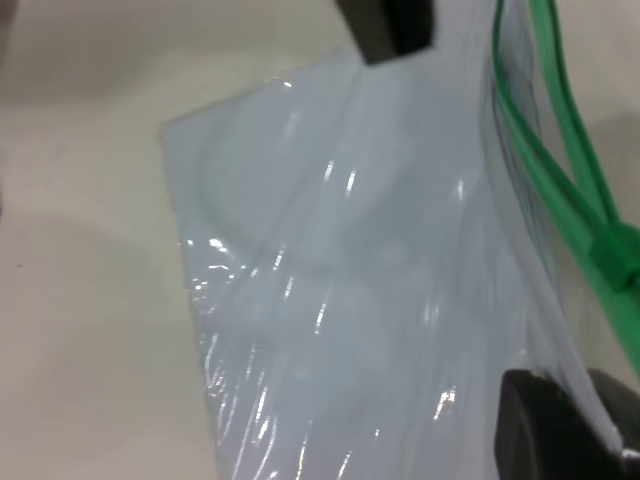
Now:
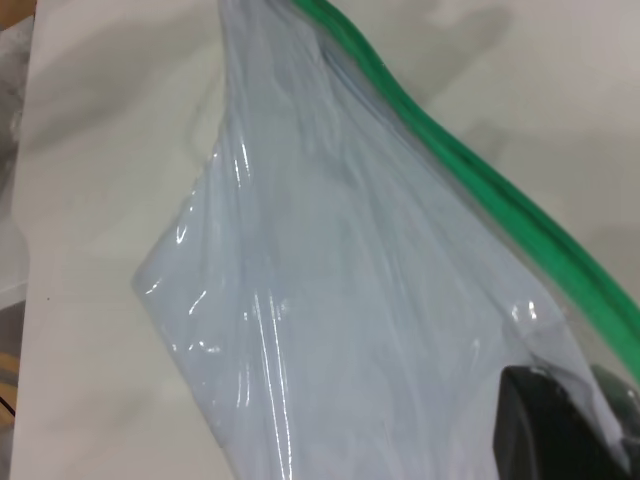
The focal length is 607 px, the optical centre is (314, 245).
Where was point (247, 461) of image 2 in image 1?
out of view
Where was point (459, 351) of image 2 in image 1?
out of view
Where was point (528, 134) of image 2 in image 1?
out of view
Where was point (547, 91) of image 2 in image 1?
out of view
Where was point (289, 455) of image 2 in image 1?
out of view
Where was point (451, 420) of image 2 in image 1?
out of view
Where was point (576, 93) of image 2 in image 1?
out of view
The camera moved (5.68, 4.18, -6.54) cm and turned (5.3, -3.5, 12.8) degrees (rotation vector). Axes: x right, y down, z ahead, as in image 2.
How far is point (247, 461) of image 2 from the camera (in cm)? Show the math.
Same point in image 1: out of view, so can't triangulate
Depth ≈ 29.8 cm
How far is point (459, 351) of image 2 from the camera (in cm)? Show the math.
Same point in image 1: out of view, so can't triangulate
Depth ≈ 26.8 cm
